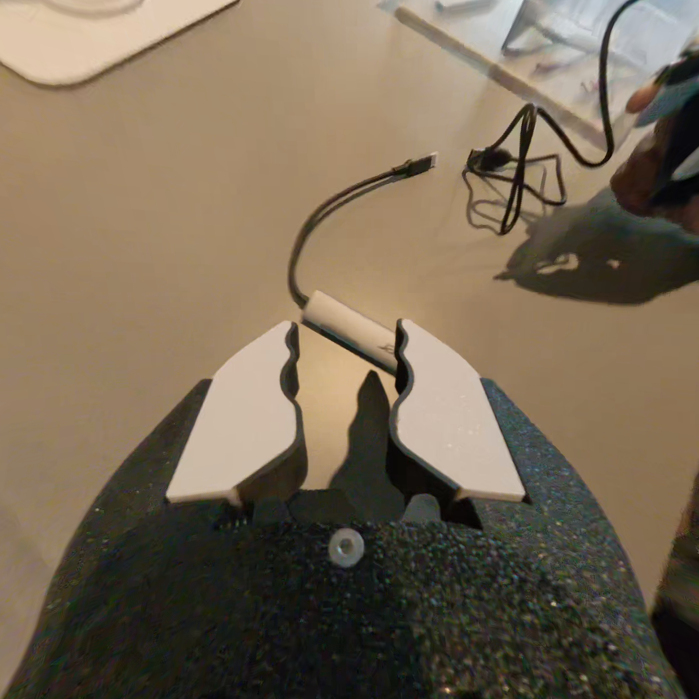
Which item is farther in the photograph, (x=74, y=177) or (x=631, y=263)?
(x=631, y=263)

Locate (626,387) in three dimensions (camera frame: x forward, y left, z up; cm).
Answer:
(20.2, -19.0, -2.6)

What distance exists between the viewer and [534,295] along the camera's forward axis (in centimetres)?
21.8

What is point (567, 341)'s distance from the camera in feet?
0.68

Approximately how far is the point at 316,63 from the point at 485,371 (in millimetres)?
319

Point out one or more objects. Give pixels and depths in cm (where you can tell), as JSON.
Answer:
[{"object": "loose black usb cable", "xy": [518, 166]}, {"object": "plug", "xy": [419, 163], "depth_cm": 23.7}, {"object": "beige counter", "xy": [151, 226], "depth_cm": 19.7}, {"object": "small white hub", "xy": [350, 325], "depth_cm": 17.9}]

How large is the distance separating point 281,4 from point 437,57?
6.65 inches

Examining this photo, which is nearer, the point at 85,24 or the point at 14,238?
the point at 14,238

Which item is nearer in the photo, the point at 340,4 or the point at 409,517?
the point at 409,517

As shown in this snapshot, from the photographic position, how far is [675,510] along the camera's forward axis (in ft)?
0.58

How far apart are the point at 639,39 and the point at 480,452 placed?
38.3cm

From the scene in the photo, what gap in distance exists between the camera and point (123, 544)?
0.173 feet

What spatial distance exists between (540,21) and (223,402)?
0.42 m

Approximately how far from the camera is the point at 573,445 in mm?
183

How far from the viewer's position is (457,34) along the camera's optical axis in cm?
31.7

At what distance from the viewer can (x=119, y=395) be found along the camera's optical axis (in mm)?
159

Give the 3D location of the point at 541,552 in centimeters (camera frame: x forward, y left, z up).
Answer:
(5.2, -3.4, -3.6)

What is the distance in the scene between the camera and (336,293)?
19.8cm
